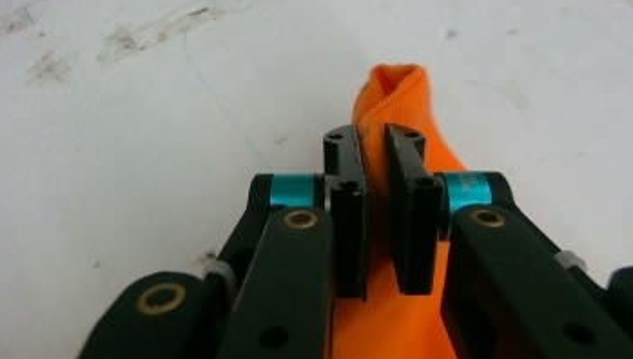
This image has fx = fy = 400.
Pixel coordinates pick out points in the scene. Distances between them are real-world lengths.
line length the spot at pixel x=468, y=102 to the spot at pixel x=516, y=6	0.07 metres
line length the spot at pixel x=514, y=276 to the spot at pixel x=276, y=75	0.15 metres
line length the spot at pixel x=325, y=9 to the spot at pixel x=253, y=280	0.18 metres
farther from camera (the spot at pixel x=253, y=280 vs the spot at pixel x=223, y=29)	The spot at pixel x=223, y=29
